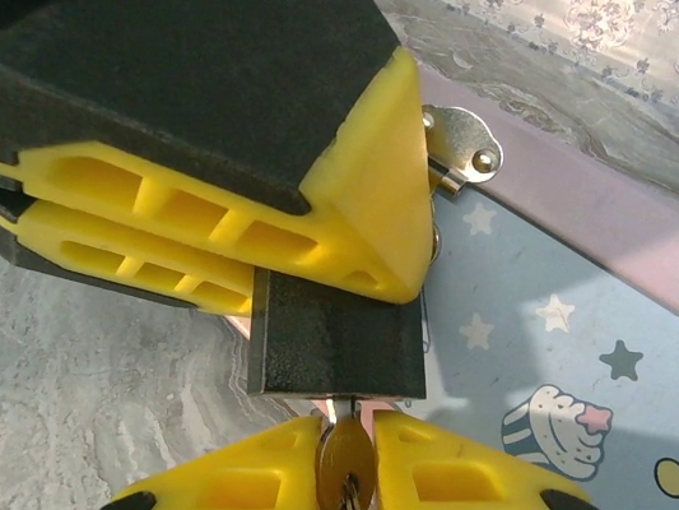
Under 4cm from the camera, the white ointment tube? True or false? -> Not in view.
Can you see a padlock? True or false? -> True.
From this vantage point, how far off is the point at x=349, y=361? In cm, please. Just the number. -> 8.5
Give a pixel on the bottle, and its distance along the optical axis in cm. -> Not in the image.
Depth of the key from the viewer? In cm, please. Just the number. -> 8.0
